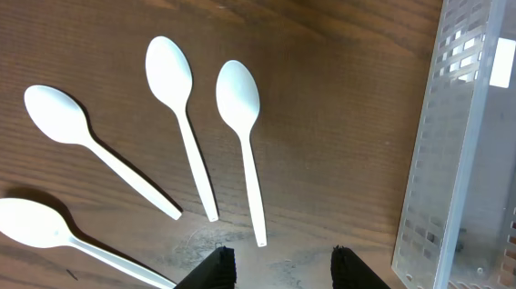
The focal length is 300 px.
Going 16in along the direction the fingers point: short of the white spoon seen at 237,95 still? Nope
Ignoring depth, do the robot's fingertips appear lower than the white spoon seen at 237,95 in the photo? Yep.
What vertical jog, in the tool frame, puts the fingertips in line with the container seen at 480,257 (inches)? Move the gripper 5.7in down.
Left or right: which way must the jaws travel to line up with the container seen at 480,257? I'd say right.
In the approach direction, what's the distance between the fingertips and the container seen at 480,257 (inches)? Roughly 5.8in.
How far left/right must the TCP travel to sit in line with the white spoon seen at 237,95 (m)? Around 0.037m left.
